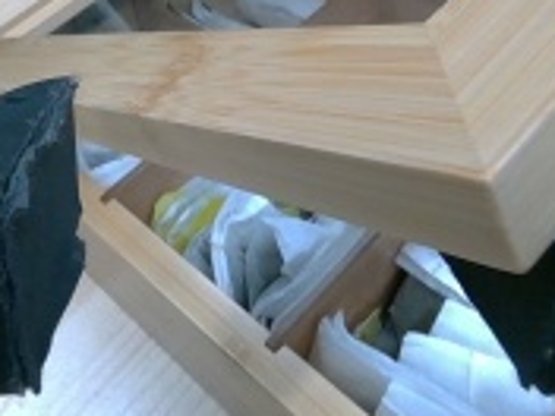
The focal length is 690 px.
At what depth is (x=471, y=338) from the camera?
0.653ft

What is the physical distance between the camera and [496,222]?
0.075m

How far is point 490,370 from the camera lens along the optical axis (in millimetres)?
194

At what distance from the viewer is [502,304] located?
95 mm

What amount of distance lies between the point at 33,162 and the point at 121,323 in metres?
0.189

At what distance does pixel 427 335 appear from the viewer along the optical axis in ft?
0.656

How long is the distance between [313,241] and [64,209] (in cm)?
11.8

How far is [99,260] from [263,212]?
6.4 centimetres

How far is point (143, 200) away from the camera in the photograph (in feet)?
0.731

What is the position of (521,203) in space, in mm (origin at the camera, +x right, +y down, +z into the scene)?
(25, -1, 75)

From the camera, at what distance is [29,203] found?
8.5 cm

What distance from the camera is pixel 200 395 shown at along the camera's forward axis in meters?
0.249

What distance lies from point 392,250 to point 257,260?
1.60 inches

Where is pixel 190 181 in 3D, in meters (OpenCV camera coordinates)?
(-0.030, -0.009, 0.233)

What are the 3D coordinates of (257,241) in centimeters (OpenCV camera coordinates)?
(-0.7, 1.0, 21.0)

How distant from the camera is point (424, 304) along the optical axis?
21.5 centimetres

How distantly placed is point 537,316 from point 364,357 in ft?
0.309

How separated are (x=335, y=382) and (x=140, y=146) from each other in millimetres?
82
